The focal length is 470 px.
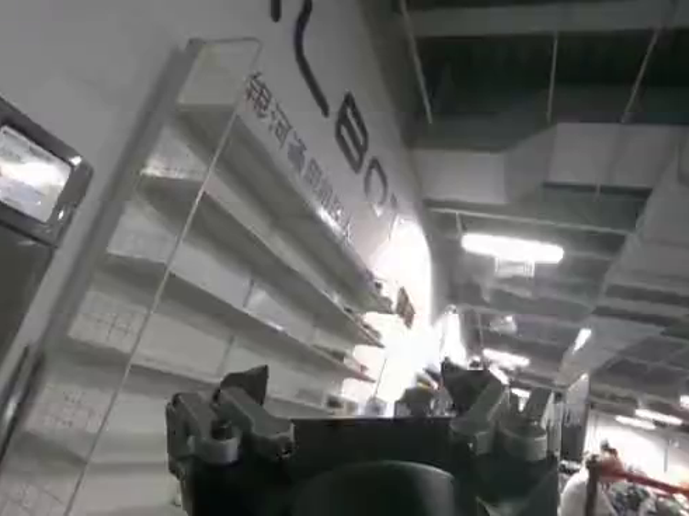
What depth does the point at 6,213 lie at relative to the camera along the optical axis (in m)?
0.60

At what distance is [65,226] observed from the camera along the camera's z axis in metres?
0.70

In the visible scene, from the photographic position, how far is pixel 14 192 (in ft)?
1.99

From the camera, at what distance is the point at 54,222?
679 mm

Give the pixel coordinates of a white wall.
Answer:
[347, 135]

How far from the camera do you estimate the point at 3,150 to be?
0.58 meters
